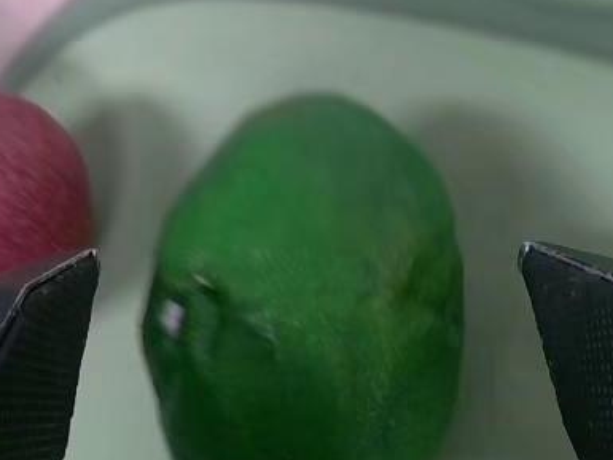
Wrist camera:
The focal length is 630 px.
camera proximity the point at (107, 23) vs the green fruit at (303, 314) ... green fruit at (303, 314)
